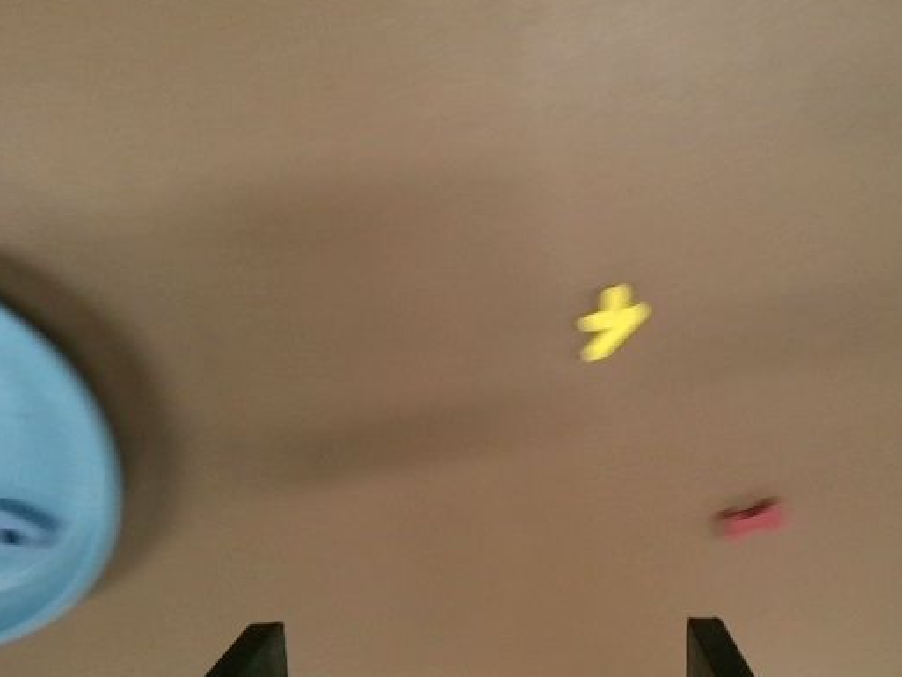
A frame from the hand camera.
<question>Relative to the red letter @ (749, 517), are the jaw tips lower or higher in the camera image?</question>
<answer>Lower</answer>
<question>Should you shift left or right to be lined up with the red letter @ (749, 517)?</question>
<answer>Right</answer>
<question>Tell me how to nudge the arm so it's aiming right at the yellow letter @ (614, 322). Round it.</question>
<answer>5cm right, 7cm up</answer>
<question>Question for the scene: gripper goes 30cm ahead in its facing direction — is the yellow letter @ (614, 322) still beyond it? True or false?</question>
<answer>False</answer>
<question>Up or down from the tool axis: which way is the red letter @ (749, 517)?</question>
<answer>Down</answer>
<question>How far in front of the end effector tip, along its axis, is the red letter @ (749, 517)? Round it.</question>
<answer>About 21cm</answer>
